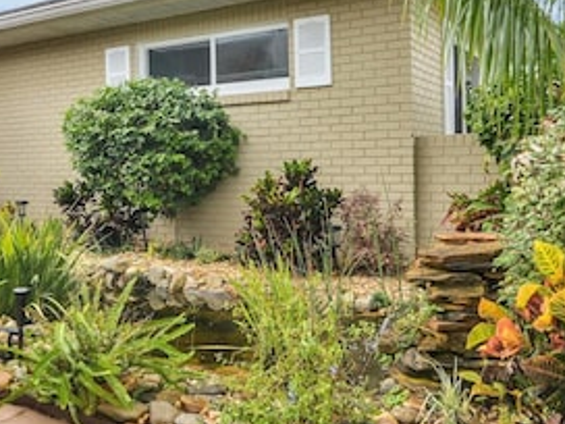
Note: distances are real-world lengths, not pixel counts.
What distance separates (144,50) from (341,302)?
19.6ft

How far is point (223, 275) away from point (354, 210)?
1480 millimetres

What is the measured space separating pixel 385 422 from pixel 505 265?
0.92m

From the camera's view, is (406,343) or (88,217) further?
(88,217)

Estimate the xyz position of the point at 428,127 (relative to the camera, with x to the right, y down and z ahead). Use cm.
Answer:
(158, -93, 729)

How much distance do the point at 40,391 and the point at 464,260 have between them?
2.41 meters

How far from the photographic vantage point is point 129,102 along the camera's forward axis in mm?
7471

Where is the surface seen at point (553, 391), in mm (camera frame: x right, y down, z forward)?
(971, 643, 2515)

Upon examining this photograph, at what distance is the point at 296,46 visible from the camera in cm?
732

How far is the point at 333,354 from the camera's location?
280cm

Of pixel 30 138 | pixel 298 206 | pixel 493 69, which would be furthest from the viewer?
pixel 30 138

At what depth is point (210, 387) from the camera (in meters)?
3.69

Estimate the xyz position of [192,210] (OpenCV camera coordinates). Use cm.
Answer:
(-115, -2, 817)

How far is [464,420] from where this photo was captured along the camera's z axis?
3.17m

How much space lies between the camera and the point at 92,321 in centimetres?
356

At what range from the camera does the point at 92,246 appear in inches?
286

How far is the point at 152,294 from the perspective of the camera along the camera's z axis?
21.5ft

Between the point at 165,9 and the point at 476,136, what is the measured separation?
3.99m

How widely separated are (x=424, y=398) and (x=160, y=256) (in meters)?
4.59

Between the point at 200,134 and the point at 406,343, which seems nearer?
the point at 406,343

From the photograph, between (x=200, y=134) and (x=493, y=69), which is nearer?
(x=493, y=69)

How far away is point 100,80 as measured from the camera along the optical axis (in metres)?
8.79

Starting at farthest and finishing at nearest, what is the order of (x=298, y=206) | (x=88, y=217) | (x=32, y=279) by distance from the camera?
(x=88, y=217), (x=298, y=206), (x=32, y=279)
